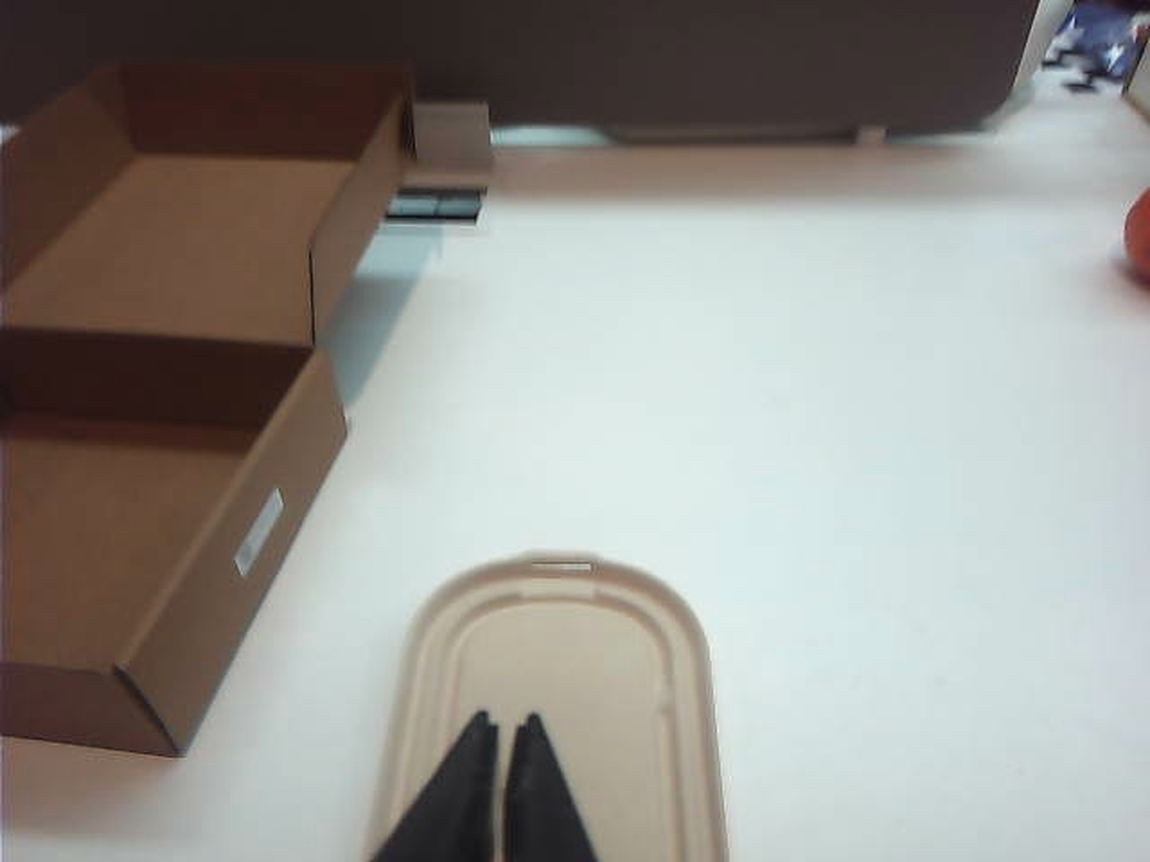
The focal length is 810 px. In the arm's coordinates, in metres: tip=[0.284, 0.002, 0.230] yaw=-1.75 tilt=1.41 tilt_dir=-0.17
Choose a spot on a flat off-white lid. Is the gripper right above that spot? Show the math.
Flat off-white lid: at (559, 710)
Going straight down, the gripper lands: below the picture
Offset right in the picture: about -0.007 m
Offset up in the picture: about 0.125 m
Picture right, in the arm's axes = (cos(yaw), sin(yaw)) = (cos(-1.75), sin(-1.75)) = (-0.178, -0.984)
Picture up, in the arm's axes = (-sin(yaw), cos(yaw)) = (0.984, -0.178)
Move = offset right * picture right + offset up * picture up = -0.007 * (-0.178, -0.984) + 0.125 * (0.984, -0.178) = (0.124, -0.015) m
Target = tip + move = (0.284, 0.002) + (0.124, -0.015) = (0.408, -0.013) m
Distance to move = sqrt(0.124^2 + (-0.015)^2) = 0.125 m
Lined up (within 0.02 m)? 0.125 >= 0.02, so no
